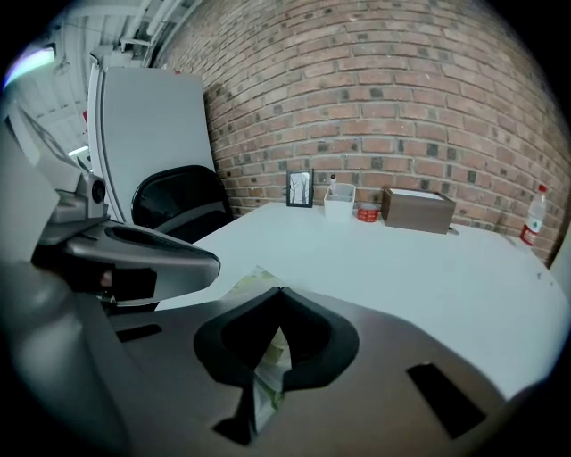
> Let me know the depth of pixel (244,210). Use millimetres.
Around 785 millimetres.
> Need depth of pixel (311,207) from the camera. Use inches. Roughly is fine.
Roughly 20 inches.
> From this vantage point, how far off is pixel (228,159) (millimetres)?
It's 673 millimetres away.
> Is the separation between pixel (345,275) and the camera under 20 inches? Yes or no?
yes
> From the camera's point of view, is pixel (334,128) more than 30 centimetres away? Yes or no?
yes
